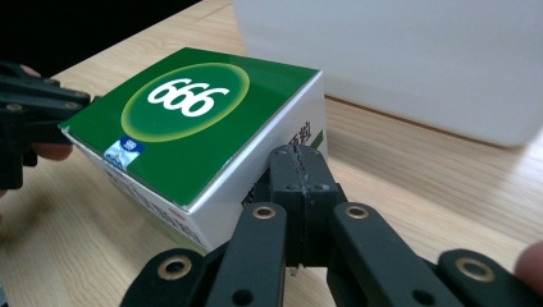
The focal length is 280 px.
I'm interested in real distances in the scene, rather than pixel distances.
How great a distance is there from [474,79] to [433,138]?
1.66 inches

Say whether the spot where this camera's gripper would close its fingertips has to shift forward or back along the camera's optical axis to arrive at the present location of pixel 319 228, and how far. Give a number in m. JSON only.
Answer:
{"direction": "back", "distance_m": 0.034}

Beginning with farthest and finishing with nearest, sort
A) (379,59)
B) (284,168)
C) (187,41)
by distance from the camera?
(187,41), (379,59), (284,168)

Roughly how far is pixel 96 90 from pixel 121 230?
0.214m

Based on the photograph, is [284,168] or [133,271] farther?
[133,271]

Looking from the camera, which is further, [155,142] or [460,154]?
[460,154]

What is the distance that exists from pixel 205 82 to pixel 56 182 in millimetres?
170

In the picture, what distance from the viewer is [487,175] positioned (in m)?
0.148

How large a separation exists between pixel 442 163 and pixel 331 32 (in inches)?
4.10

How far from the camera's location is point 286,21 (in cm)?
19.5

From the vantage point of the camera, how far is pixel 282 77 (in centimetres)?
11.3

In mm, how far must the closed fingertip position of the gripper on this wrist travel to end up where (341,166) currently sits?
68

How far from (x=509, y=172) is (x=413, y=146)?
4.8 cm

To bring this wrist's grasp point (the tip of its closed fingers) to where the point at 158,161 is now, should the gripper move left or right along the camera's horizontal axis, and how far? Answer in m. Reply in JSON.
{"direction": "left", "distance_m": 0.045}

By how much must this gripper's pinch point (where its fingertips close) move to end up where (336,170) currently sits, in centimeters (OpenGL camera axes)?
(3.1, -0.4, -5.7)

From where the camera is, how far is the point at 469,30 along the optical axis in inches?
5.03

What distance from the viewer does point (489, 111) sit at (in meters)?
0.148

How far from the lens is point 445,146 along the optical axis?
0.167 metres

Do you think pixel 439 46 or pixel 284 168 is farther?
pixel 439 46

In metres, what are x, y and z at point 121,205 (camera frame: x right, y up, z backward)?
(-0.099, -0.035, -0.183)

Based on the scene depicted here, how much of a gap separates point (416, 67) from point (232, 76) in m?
0.106

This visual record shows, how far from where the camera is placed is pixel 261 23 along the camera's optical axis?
21.2cm

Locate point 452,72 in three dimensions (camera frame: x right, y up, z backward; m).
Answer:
(0.096, 0.043, -0.146)

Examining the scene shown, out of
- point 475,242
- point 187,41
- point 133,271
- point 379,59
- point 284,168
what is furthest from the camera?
point 187,41

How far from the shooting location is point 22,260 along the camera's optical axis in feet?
0.548

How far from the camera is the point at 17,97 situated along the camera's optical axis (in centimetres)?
14.2

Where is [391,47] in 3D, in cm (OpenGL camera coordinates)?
(6.9, 6.0, -15.8)
